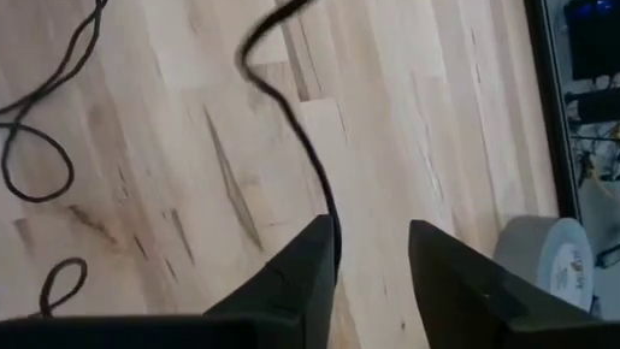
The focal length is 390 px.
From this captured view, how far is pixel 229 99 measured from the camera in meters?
0.259

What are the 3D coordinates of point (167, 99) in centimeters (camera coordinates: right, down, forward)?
(-8.5, -4.5, 23.8)

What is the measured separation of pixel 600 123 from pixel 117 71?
1967mm

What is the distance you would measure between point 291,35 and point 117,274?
0.193 meters

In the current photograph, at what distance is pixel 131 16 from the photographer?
22.9cm

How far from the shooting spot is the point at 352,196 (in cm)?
31.1

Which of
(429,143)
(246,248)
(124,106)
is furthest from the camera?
(429,143)

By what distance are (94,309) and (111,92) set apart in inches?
4.67

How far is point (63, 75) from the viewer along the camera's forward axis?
0.211 metres

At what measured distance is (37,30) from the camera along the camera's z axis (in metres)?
0.206

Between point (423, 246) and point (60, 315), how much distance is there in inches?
8.00

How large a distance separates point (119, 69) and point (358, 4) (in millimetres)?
192

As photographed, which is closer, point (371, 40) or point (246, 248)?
point (246, 248)

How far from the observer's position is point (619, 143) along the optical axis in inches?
92.42

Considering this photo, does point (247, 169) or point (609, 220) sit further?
point (609, 220)

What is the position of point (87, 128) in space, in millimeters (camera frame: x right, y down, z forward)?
(-119, -25, 217)

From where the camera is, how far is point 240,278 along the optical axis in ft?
0.855

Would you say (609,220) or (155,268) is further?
(609,220)

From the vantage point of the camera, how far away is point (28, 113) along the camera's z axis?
20.3 centimetres

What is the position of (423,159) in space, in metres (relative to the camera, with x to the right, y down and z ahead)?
(0.106, -0.014, 0.357)

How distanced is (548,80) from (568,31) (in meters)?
2.145

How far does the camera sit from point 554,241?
0.392 m

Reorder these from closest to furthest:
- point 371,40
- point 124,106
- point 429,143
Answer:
1. point 124,106
2. point 371,40
3. point 429,143
